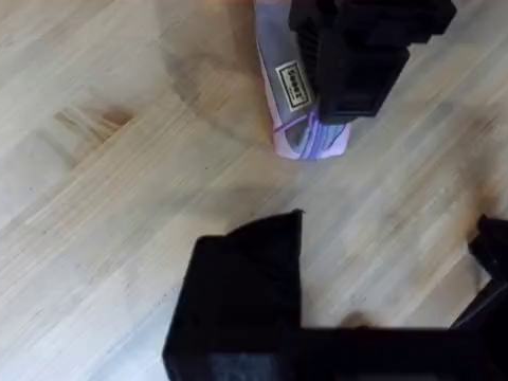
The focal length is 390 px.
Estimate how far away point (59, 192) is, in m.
0.34
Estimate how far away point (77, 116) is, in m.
0.34
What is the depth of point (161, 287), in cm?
35.0
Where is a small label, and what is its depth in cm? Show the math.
Position in the image: (289, 72)
Edge pixels: (286, 64), (302, 107)
Size in pixels = sqrt((302 - 286)^2 + (107 - 64)^2) = 46 px
Actual size: about 3.9 cm
Distance = focal length * actual size / size in pixels = 390 * 3.9 / 46 = 33.1 cm
